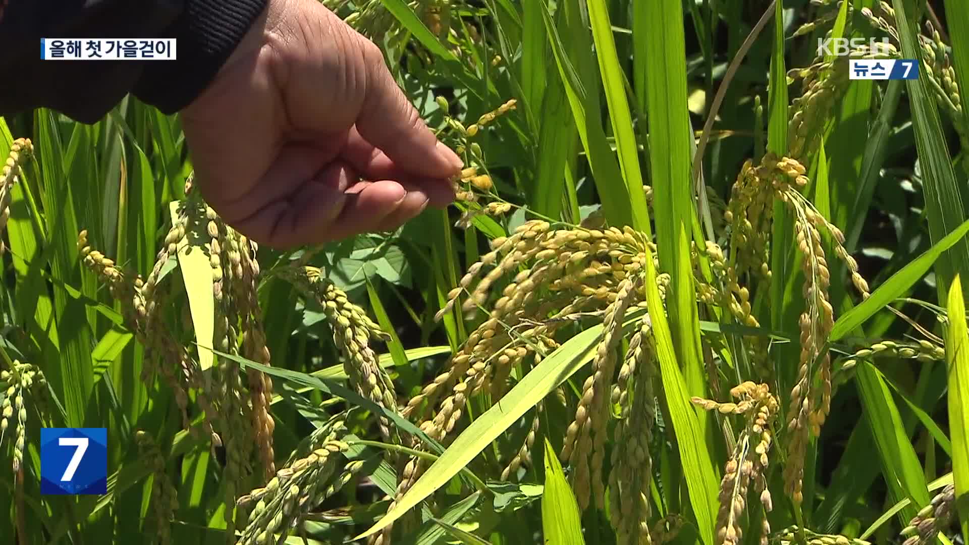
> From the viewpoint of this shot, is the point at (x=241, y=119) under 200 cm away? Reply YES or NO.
YES
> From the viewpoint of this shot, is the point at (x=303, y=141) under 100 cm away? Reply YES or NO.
YES
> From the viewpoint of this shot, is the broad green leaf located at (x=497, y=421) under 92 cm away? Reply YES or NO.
YES
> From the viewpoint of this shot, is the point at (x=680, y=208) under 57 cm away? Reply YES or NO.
NO
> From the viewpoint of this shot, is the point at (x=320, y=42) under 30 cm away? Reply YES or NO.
NO
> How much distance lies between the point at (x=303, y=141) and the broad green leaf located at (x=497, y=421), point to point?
It comes to 205 mm.
